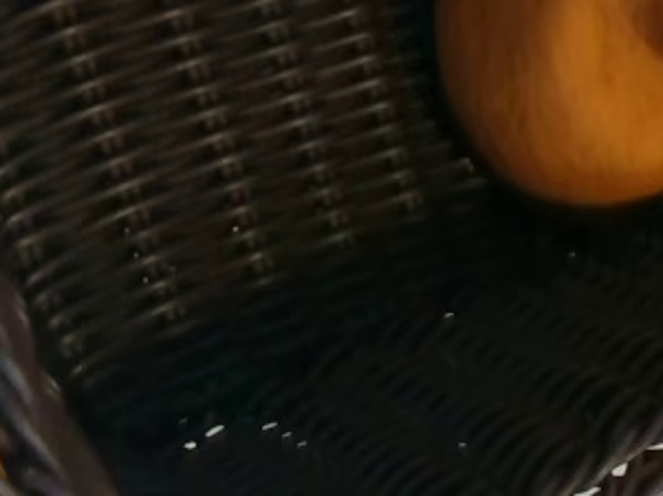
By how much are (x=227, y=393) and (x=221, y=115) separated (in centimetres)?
6.5

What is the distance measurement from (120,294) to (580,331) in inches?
4.14

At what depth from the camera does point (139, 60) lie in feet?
0.837

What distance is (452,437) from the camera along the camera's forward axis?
0.784 ft

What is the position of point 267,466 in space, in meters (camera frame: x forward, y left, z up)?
(0.249, 0.014, -0.047)

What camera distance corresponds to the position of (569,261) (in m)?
0.297

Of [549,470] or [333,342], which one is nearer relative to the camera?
[549,470]

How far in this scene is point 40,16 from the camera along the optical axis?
9.65 inches

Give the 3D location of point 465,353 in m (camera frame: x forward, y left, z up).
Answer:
(0.269, -0.032, -0.025)

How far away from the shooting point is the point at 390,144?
28.5cm

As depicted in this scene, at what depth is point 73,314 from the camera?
0.254 metres

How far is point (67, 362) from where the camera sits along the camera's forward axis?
0.255 m

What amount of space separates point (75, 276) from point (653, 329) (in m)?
0.129

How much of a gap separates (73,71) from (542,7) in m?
0.104

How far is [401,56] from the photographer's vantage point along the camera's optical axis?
28.4cm

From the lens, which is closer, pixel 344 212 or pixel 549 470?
pixel 549 470

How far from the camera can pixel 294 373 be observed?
0.278 meters

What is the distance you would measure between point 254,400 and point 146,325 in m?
0.031

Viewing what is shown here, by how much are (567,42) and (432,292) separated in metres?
0.073

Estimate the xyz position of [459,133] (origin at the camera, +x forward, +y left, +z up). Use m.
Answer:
(0.293, -0.033, 0.030)
